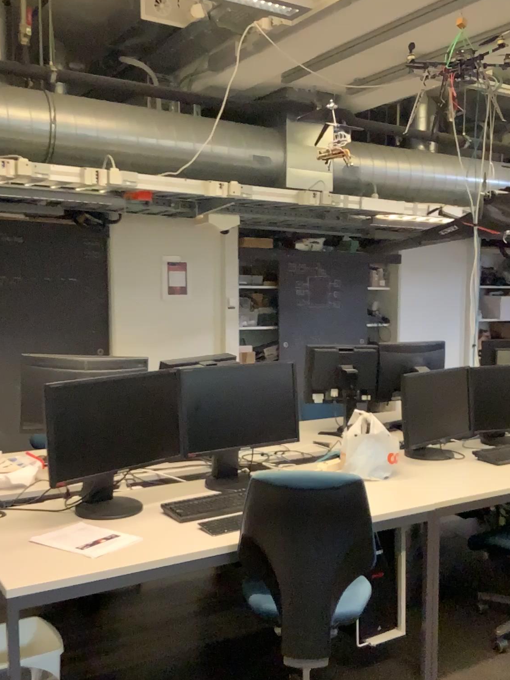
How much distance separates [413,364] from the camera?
4.33 metres

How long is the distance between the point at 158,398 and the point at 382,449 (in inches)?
42.6

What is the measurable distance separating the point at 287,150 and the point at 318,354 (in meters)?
1.47

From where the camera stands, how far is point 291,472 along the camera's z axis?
2.22 metres

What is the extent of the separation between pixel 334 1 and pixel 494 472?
2352mm

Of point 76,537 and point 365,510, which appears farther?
point 76,537

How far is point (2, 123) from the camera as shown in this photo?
3949 millimetres

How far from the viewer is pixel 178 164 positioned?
14.6 feet

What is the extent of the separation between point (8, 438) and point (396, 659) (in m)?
2.13

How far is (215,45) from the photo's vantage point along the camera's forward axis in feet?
13.6

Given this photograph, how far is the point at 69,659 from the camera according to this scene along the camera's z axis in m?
2.97

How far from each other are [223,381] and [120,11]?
8.19 feet

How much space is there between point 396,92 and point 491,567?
2.97 m

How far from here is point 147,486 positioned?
291 centimetres

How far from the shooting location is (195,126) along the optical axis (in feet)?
14.6

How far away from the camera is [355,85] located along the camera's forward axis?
4.50 m

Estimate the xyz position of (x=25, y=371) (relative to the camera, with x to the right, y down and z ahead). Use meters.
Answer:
(-1.03, 0.14, 3.28)

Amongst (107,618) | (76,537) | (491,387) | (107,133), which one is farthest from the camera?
(107,133)

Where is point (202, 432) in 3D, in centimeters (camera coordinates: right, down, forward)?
(-21, 37, 294)

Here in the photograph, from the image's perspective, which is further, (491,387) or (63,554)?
(491,387)

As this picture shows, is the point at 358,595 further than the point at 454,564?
No

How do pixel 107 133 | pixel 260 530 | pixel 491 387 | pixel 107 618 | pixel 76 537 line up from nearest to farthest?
pixel 260 530, pixel 76 537, pixel 107 618, pixel 491 387, pixel 107 133

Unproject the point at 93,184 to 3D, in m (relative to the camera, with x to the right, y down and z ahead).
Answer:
(-0.96, -0.92, 4.36)
